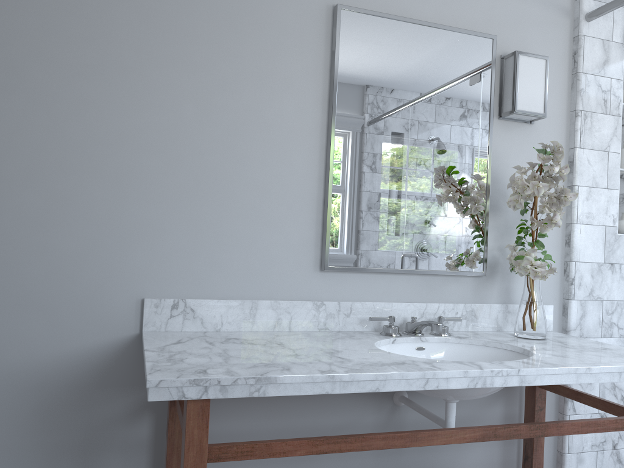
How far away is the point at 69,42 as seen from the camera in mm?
1719

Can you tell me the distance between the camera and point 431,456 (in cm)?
212

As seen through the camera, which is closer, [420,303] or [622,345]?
[420,303]

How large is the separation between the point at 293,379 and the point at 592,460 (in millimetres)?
4004

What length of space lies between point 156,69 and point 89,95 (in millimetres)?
232

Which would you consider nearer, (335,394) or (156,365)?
(156,365)

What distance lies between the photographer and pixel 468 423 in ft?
7.13

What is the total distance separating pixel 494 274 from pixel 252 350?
1.15 m

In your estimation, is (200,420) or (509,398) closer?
(200,420)

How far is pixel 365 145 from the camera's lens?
2011 millimetres

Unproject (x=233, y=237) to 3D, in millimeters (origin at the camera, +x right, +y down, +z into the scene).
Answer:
(-272, 14, 1880)

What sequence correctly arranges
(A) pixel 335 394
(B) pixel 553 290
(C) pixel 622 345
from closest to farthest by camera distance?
(A) pixel 335 394, (B) pixel 553 290, (C) pixel 622 345

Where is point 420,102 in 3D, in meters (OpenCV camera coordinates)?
(0.42, -0.51, 2.08)

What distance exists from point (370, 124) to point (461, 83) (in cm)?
44

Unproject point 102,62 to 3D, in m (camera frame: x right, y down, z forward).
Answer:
(-0.68, -0.56, 1.75)

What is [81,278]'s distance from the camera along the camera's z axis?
1727 millimetres

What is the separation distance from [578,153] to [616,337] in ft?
9.12

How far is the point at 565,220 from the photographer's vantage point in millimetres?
2330

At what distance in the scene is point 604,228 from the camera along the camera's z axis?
16.1ft

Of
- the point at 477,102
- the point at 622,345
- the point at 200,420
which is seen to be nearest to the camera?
the point at 200,420

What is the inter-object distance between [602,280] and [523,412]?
2.96 m

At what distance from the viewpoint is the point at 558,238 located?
91.3 inches

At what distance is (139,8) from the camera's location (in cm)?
179
